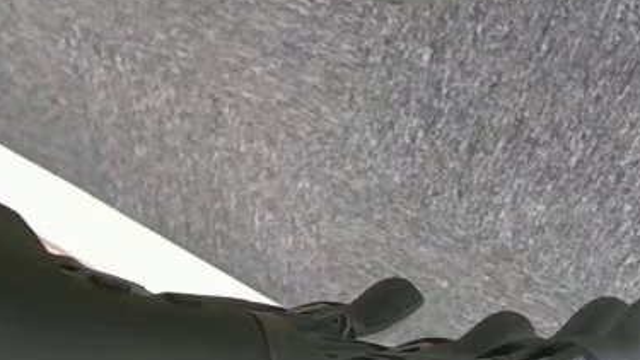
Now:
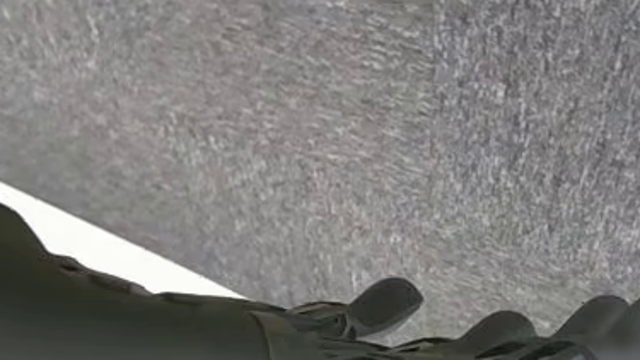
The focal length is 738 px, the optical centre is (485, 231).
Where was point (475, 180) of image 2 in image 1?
[391, 137]
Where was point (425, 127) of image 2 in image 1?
[346, 79]
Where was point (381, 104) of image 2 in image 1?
[303, 50]
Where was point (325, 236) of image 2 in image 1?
[230, 173]
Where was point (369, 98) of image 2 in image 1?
[292, 42]
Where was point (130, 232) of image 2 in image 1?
[17, 143]
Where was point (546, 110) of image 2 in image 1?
[470, 80]
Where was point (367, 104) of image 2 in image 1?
[289, 48]
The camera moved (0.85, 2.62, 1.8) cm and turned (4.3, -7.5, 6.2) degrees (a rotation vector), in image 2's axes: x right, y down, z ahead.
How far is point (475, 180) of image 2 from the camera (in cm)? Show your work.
In image 1: (391, 137)
Lens distortion: small
Corrected for the turn = (391, 137) rotated by (-4.3, 7.5, -6.2) degrees = (482, 199)
Parallax in y = 199 - 180 = 19 px
Pixels from centre = 199 - 231 = -32 px
Depth = (focal length * move down - pixels from centre * move ahead) / parallax = (738 * 2.62 - (-32) * 1.8) / 19 = (1933.56 - (-57.6)) / 19 = 1991.16 / 19 = 104.8 cm
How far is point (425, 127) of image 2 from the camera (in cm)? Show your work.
In image 1: (346, 79)
Lens distortion: small
Corrected for the turn = (346, 79) rotated by (-4.3, 7.5, -6.2) degrees = (433, 148)
Parallax in y = 148 - 127 = 21 px
Pixels from centre = 148 - 231 = -83 px
Depth = (focal length * move down - pixels from centre * move ahead) / parallax = (738 * 2.62 - (-83) * 1.8) / 21 = (1933.56 - (-149.4)) / 21 = 2082.96 / 21 = 99.2 cm
